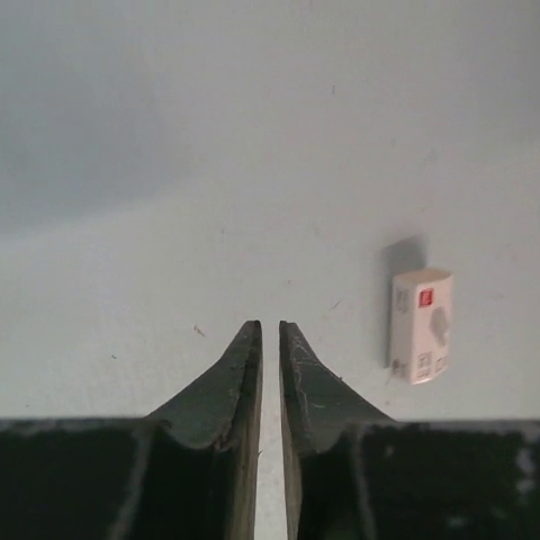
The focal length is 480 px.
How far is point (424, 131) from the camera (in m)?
0.24
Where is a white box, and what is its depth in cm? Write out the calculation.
Position in the image: (422, 287)
Edges: (418, 383), (423, 270)
Size in the image = √((423 − 418)² + (383 − 270)²) = 113 px
True size ≈ 5.8 cm
Depth = focal length × true size / size in the image = 480 × 5.8 / 113 = 24.6 cm
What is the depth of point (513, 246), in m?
0.30
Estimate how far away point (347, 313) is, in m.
0.23
